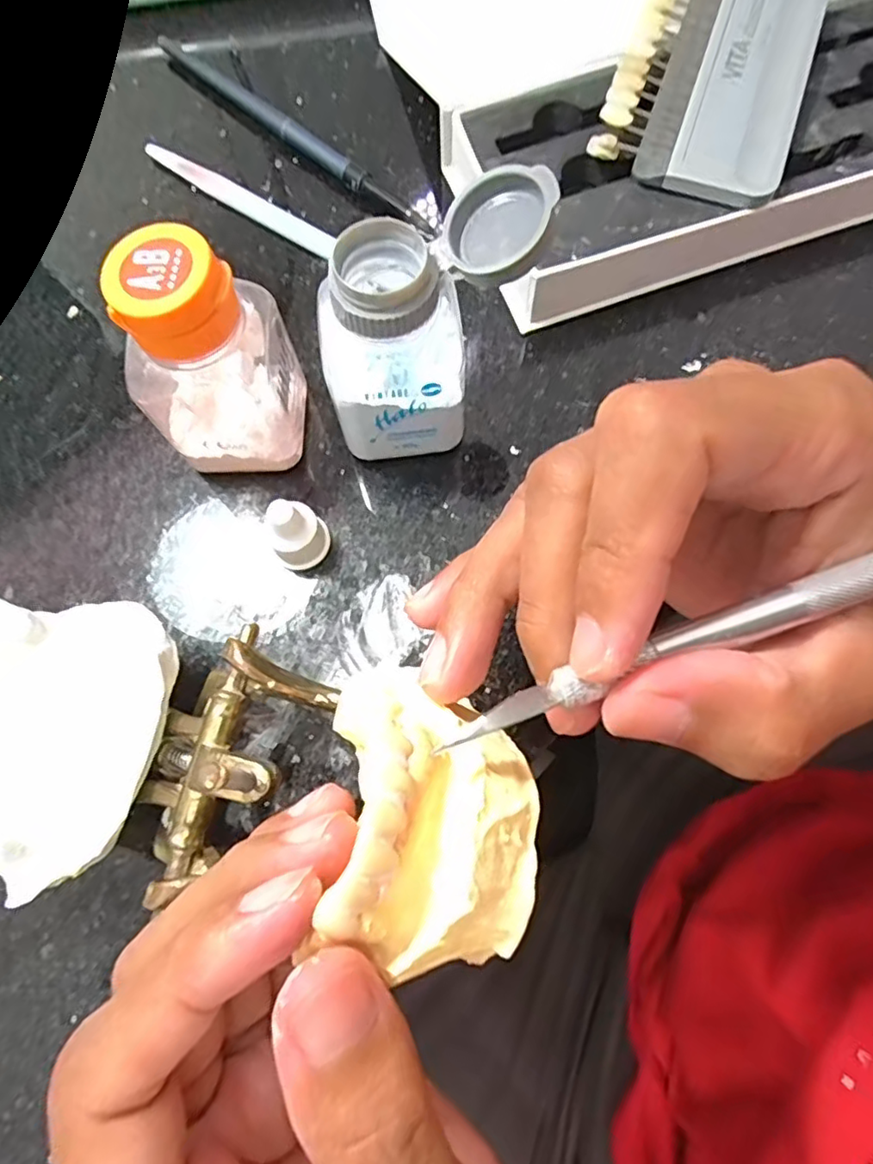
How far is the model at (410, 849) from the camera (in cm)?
11.4
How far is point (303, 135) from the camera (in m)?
0.250
